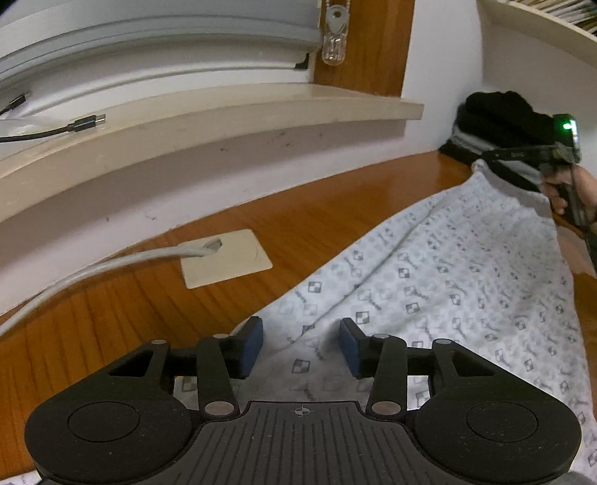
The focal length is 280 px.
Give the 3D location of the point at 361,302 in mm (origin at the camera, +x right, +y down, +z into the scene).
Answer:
(41, 39, 180)

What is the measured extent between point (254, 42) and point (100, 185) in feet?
0.816

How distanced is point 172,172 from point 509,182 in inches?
24.96

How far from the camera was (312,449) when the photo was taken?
4.6 cm

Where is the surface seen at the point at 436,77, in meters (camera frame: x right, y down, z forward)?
(0.271, -0.333, 0.451)

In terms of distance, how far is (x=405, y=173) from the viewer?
0.425 metres

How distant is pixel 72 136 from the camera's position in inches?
5.24

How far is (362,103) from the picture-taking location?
290mm

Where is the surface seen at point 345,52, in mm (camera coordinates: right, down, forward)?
(63, -265, 329)

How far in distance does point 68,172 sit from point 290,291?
0.165 metres

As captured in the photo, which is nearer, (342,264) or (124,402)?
(124,402)

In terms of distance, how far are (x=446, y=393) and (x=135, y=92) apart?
0.331 m

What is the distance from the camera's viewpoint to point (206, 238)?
0.241 meters

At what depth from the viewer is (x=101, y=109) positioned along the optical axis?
206mm

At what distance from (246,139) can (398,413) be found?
260 mm

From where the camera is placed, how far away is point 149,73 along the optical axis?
0.760 ft

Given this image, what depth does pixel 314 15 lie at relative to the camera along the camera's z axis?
0.987ft

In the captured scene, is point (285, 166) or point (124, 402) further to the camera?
point (285, 166)

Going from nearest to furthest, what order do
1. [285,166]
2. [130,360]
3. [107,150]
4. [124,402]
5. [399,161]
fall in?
[124,402]
[130,360]
[107,150]
[285,166]
[399,161]

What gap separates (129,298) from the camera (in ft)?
0.585

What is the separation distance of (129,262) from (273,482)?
0.693ft

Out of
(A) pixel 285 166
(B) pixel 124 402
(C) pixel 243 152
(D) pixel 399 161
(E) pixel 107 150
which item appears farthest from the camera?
(D) pixel 399 161

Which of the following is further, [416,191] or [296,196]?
[416,191]
